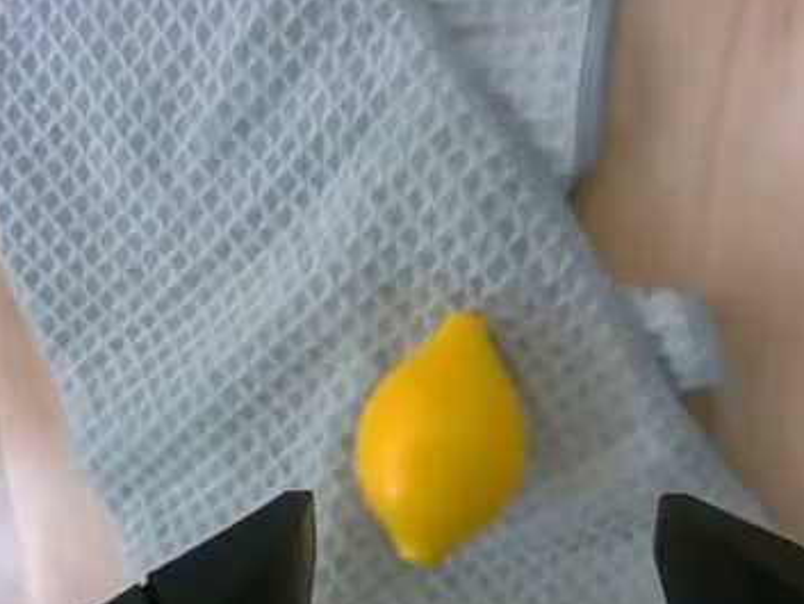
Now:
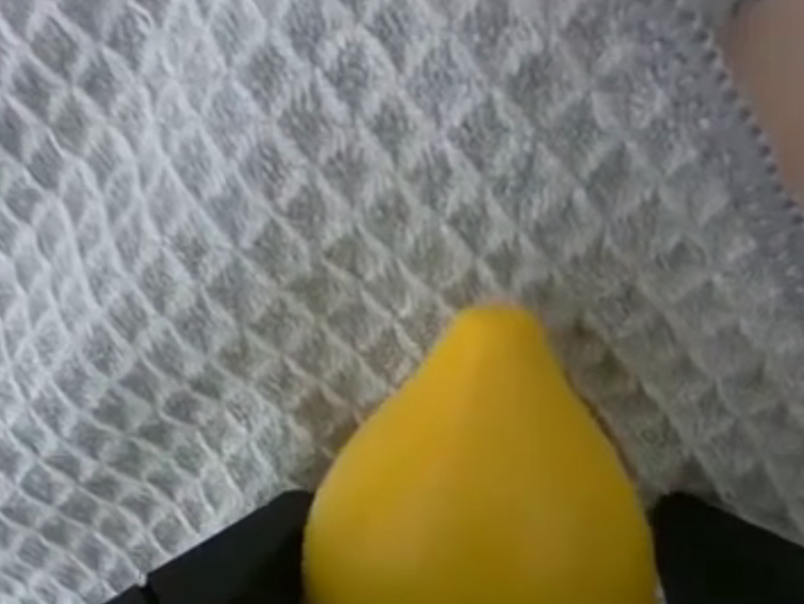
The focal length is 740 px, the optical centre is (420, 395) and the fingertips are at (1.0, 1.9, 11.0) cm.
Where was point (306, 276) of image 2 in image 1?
[385, 285]
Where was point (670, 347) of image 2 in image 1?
[551, 335]
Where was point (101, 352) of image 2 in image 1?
[281, 320]
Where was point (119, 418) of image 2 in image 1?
[281, 357]
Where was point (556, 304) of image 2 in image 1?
[499, 307]
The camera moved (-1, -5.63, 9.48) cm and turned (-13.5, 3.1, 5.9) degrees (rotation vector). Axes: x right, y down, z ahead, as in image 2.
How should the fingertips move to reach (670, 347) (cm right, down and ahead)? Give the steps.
Same point in image 1: (551, 335)
Lens distortion: small
With the camera's turn undone = (551, 335) rotated by (13.5, -3.1, -5.9) degrees = (499, 142)
Disparity in y = 142 − 347 = -205 px
Pixels from centre = 142 − 395 = -253 px
Depth = (focal length × move down − pixels from centre × move ahead) / disparity = (740 × (-5.63) − (-253) × 9.48) / (-205) = (-4166.2 − (-2398.44)) / (-205) = -1767.76 / (-205) = 8.6 cm
Right of the camera = (x − centre x) × depth / focal length = (670 − 420) × 8.6 / 740 = 2.9 cm
Down from the camera = (y − centre y) × depth / focal length = (347 − 395) × 8.6 / 740 = -0.6 cm
From the fingertips = (right, down, depth) − fingertips = (2.9, -0.6, 8.6) − (1.0, 1.9, 11.0) = (1.9, -2.5, -2.4) cm
Between the fingers? no
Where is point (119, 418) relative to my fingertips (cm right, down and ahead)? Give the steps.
Same point in image 1: (281, 357)
Lens distortion: small
With the camera's turn undone = (281, 357) rotated by (13.5, -3.1, -5.9) degrees = (220, 193)
Disparity in y = 193 − 418 = -225 px
Pixels from centre = 193 − 395 = -202 px
Depth = (focal length × move down − pixels from centre × move ahead) / disparity = (740 × (-5.63) − (-202) × 9.48) / (-225) = (-4166.2 − (-1914.96)) / (-225) = -2251.24 / (-225) = 10.0 cm
Right of the camera = (x − centre x) × depth / focal length = (119 − 420) × 10.0 / 740 = -4.1 cm
Down from the camera = (y − centre y) × depth / focal length = (418 − 395) × 10.0 / 740 = 0.3 cm
From the fingertips = (right, down, depth) − fingertips = (-4.1, 0.3, 10.0) − (1.0, 1.9, 11.0) = (-5.1, -1.6, -1.0) cm
Between the fingers? no
